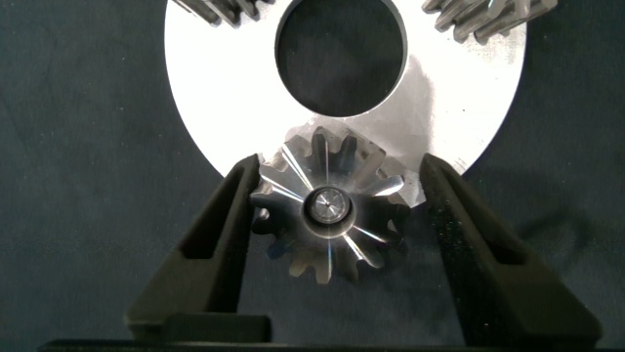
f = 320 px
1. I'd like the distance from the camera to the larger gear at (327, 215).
103 mm
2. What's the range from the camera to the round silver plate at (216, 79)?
121 mm
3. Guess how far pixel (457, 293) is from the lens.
90 mm
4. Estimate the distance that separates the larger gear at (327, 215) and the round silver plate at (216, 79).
67 mm
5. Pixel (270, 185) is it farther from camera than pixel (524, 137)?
No
